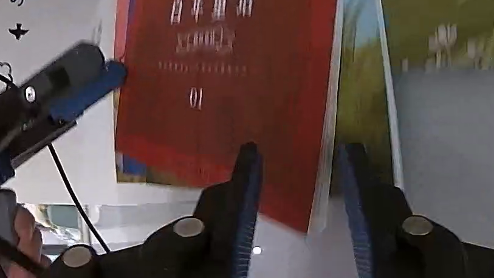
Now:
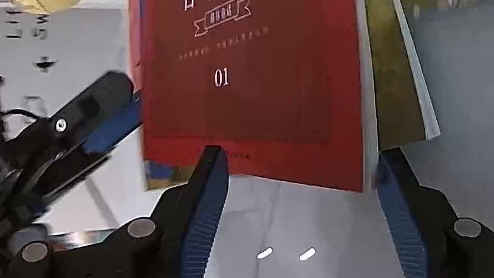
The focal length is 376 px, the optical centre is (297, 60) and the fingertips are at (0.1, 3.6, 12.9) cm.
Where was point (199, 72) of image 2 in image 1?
[176, 86]
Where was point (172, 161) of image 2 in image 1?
[144, 161]
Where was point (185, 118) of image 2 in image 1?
[158, 126]
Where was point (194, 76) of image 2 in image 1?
[171, 89]
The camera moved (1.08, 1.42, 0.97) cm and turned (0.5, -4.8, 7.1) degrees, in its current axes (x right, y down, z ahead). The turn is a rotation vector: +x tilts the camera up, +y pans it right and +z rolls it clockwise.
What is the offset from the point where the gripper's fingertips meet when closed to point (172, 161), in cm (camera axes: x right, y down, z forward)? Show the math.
Same point in image 1: (144, 161)
Lens distortion: too large to triangulate
Estimated depth ≈ 19.0 cm
Right of the camera ≈ -6.7 cm
Down from the camera ≈ 5.5 cm
Offset = (right, down, depth) - fingertips = (-6.7, 5.5, 19.0) - (0.1, 3.6, 12.9) = (-6.8, 1.9, 6.1) cm
If I closed now, would that point be between the fingertips? no
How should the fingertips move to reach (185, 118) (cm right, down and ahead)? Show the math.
Same point in image 1: (158, 126)
Lens distortion: small
Without the rotation = (158, 126) rotated by (-0.5, 4.8, -7.1) degrees = (202, 142)
Parallax in y = 142 - 118 = 24 px
Pixels from centre = 142 - 60 = 82 px
Depth = (focal length · move down - pixels from centre · move ahead) / parallax = (376 · 1.42 - 82 · 0.97) / 24 = (533.92 - 79.54) / 24 = 454.38 / 24 = 18.9 cm
Right of the camera ≈ -5.8 cm
Down from the camera ≈ 3.1 cm
Offset = (right, down, depth) - fingertips = (-5.8, 3.1, 18.9) - (0.1, 3.6, 12.9) = (-5.9, -0.5, 6.0) cm
If I closed now, would that point be between the fingertips? no
